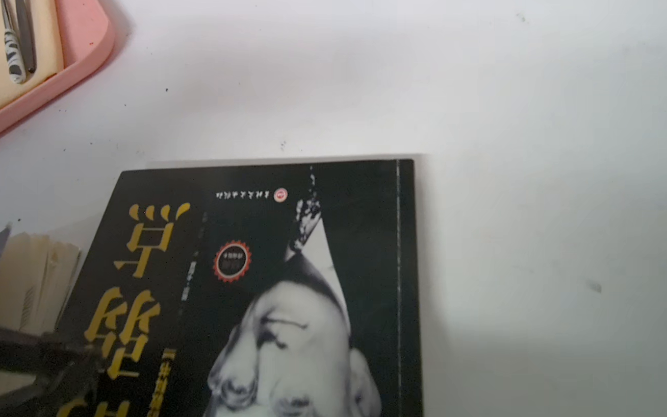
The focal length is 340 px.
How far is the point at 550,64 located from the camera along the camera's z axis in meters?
0.177

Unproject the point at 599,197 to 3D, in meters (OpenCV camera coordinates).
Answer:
(0.107, -0.005, 0.141)

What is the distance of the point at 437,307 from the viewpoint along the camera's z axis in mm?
131

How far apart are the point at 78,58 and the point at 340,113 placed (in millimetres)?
216

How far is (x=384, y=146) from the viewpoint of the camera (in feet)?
0.550

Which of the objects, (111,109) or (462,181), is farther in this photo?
(111,109)

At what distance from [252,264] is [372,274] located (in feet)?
0.160

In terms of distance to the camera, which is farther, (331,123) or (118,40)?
(118,40)

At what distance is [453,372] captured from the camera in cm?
12.2

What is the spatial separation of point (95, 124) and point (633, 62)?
11.88 inches

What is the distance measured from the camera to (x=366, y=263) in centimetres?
13.6

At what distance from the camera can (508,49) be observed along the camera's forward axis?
0.187 metres

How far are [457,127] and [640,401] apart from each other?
11.4 centimetres

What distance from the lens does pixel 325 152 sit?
171 millimetres

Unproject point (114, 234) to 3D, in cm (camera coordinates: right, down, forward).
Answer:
(-10.1, 1.1, 15.7)

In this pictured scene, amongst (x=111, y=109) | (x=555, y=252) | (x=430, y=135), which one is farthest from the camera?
(x=111, y=109)

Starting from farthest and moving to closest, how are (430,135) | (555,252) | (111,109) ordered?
(111,109), (430,135), (555,252)

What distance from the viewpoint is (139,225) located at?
0.157 m

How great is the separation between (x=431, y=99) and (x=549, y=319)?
107 millimetres

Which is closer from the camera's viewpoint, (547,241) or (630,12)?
(547,241)

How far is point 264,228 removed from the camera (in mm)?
148

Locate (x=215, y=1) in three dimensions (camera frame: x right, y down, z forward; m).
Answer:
(-0.095, -0.155, 0.265)

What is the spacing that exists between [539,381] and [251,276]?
107mm
